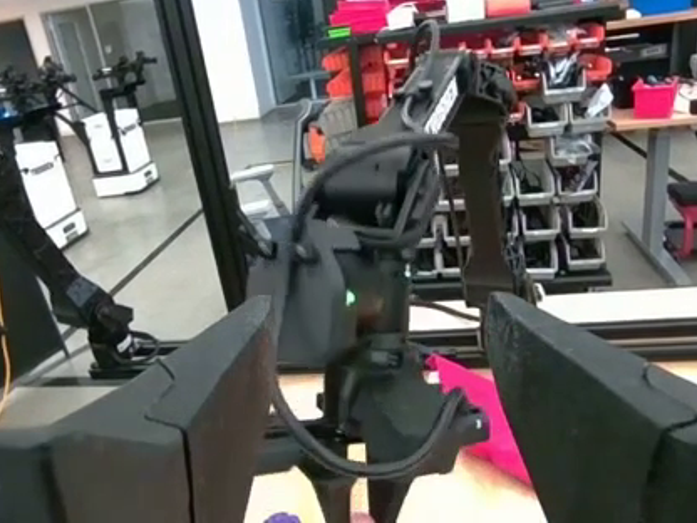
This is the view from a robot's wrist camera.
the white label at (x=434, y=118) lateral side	Right.
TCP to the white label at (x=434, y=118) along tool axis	0.320 meters.
